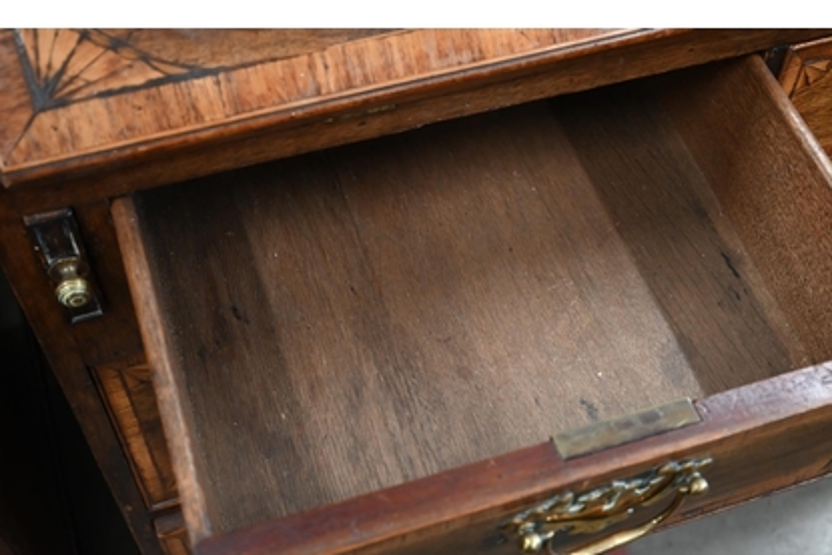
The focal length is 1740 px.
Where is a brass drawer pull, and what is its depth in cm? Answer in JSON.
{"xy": [606, 511], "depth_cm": 86.1}
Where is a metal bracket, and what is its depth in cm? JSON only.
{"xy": [626, 429], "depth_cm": 82.5}
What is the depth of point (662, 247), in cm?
101.7
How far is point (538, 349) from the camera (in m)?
0.967
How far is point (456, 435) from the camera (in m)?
0.932
